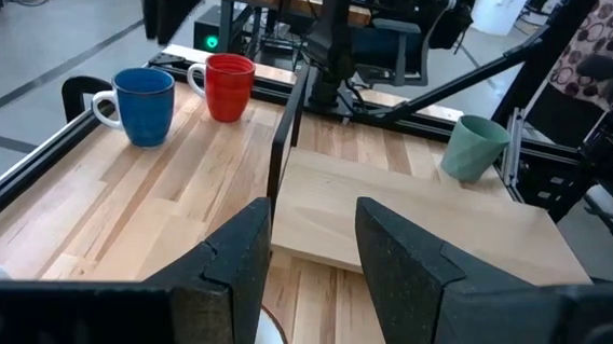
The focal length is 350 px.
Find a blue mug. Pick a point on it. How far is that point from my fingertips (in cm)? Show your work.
Where the fingertips would meet: pixel (318, 213), depth: about 11.0 cm
Blue mug: pixel (140, 96), depth: about 48.9 cm
Forward = object depth - fingertip depth = 48.9 - 11.0 = 37.9 cm
Right of the fingertips: about -21.4 cm
Down from the fingertips: about -9.8 cm
Distance = sqrt(forward^2 + right^2 + down^2) = sqrt(37.9^2 + (-21.4)^2 + (-9.8)^2) = 44.6 cm
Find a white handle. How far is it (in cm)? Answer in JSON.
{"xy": [107, 95], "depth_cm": 50.7}
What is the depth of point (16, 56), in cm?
242.6
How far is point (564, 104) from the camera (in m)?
2.618
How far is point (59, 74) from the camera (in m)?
2.341
